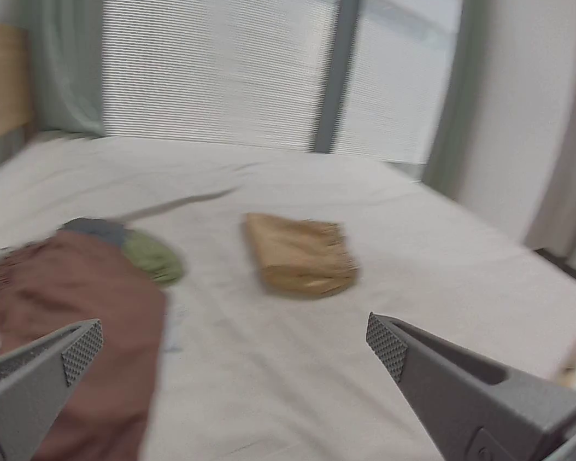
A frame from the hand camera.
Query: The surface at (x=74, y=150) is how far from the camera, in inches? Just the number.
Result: 33.8
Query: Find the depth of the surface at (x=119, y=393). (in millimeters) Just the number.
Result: 274
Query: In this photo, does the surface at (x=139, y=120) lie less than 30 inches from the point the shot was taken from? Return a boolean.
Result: False
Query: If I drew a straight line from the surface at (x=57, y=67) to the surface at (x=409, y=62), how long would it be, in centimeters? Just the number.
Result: 205.3
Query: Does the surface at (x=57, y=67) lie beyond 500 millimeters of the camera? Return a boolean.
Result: True
